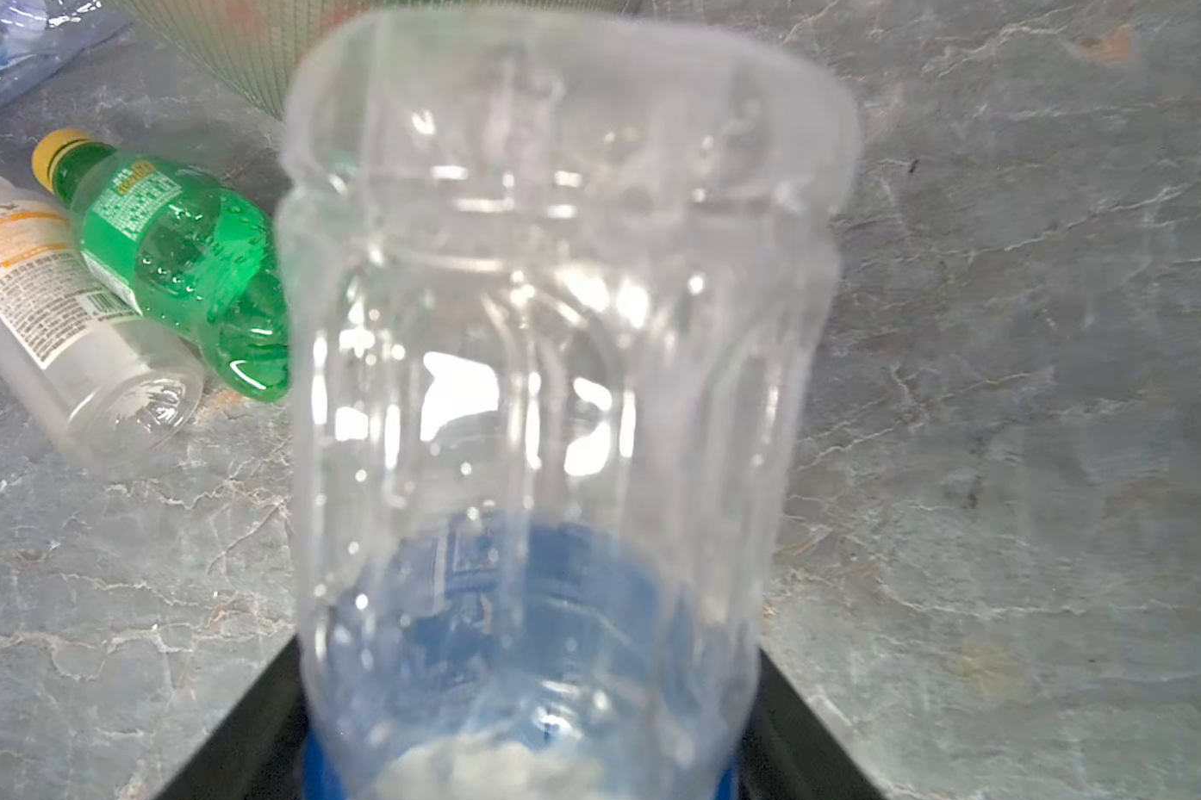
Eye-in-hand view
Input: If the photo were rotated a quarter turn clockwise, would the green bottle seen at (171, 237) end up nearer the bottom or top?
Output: Top.
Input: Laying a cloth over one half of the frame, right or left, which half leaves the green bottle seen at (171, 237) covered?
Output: Left.
